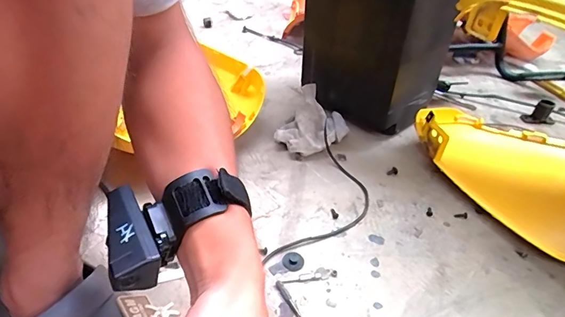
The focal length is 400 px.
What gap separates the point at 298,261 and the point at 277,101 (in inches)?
15.35

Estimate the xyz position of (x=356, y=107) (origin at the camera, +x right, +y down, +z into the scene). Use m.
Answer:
(0.122, -0.084, 0.658)

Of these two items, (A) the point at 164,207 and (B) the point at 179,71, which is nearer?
(A) the point at 164,207

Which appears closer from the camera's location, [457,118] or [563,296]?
[563,296]

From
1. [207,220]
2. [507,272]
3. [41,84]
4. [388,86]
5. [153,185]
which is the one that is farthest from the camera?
[388,86]

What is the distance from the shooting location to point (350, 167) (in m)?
0.61

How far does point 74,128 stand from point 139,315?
0.19m

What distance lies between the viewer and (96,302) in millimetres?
326

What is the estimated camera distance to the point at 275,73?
83.3cm

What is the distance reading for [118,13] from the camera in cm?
20.3

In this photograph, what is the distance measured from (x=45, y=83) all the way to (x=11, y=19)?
0.03 meters

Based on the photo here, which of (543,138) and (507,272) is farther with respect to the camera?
(543,138)

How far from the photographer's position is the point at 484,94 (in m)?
0.79

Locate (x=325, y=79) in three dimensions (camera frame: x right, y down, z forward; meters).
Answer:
(0.074, -0.136, 0.685)

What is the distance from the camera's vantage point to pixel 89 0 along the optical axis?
18.4 cm

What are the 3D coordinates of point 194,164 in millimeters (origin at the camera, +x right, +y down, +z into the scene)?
(-63, 4, 284)

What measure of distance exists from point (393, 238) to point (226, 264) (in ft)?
1.06

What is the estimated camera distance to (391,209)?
1.801 feet

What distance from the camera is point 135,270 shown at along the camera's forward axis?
24.9 cm

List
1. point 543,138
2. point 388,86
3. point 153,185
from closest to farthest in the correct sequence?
point 153,185, point 388,86, point 543,138

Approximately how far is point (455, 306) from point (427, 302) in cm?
3.1

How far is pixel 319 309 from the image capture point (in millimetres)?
428
